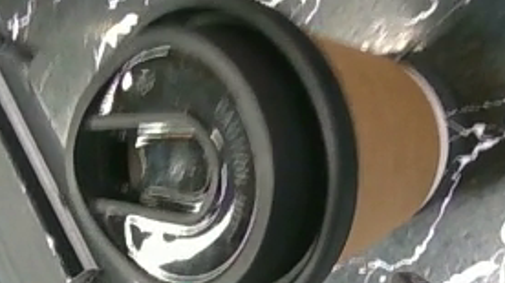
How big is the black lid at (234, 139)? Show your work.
True size ≈ 7.8 cm
Opposite edges: (139, 281), (304, 37)
Size in the image = √((304 − 139)² + (281 − 37)²) = 295 px
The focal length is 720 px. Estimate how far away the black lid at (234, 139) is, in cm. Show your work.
Distance from the camera = focal length × true size ÷ size in the image = 720 × 7.8 ÷ 295 = 19.0 cm
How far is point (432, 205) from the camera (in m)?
0.252
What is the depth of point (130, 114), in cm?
19.0
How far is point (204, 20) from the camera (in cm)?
17.6
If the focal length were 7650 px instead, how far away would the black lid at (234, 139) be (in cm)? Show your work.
Distance from the camera = focal length × true size ÷ size in the image = 7650 × 7.8 ÷ 295 = 202.3 cm
